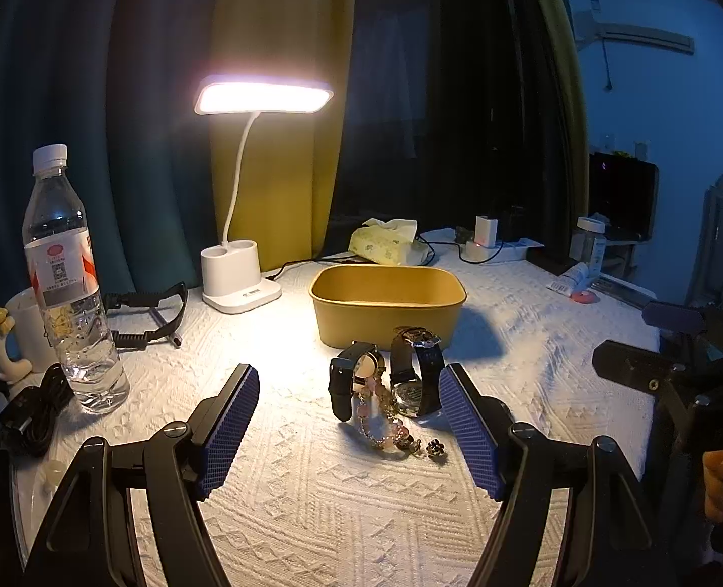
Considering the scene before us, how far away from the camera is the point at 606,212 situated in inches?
51.10

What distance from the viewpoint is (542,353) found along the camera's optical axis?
295mm

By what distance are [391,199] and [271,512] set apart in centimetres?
69.5

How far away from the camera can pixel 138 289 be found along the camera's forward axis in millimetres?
400

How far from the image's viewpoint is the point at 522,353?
0.990 feet

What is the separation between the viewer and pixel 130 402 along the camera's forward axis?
0.207m

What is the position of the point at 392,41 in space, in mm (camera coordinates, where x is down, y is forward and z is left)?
(-967, 899, -132)

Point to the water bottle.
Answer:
[71, 298]

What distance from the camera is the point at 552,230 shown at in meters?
0.975

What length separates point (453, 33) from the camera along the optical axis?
937mm

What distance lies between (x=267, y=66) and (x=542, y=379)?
0.538 m

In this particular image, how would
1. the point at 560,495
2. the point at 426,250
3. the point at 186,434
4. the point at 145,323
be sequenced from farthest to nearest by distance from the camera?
the point at 426,250, the point at 145,323, the point at 560,495, the point at 186,434

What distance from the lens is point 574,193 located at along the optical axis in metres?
0.874

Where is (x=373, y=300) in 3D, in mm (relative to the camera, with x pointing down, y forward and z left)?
(9, 406, -16)

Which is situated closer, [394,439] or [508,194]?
[394,439]

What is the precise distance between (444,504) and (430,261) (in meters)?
0.466

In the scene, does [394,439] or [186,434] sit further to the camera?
[394,439]

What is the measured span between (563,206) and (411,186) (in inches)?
24.35
